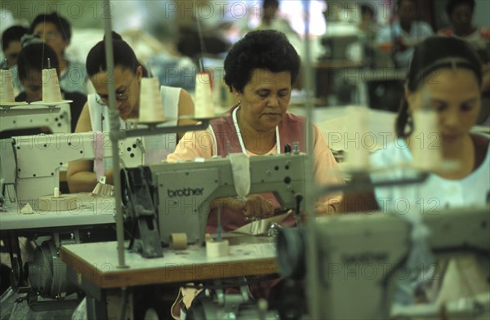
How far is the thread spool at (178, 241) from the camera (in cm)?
501.8
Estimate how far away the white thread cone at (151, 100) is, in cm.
496.5
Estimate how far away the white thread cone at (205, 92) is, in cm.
513.5
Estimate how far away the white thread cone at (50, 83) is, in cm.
695.7
